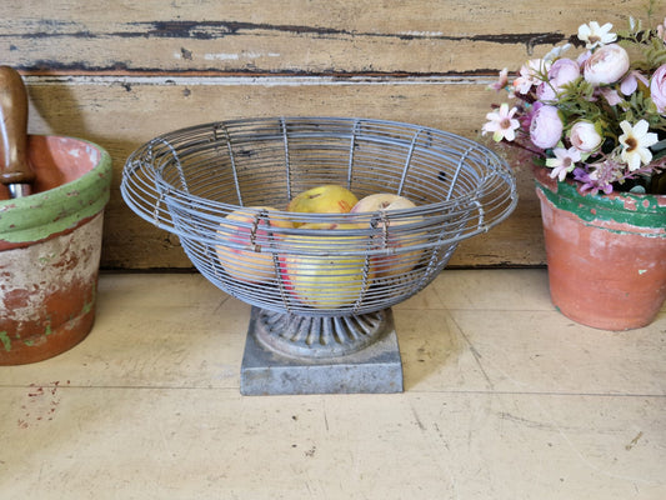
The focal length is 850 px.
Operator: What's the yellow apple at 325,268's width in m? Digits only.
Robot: 0.077
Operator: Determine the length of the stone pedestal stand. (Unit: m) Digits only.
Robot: 0.140
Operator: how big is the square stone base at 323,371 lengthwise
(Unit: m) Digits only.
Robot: 0.143
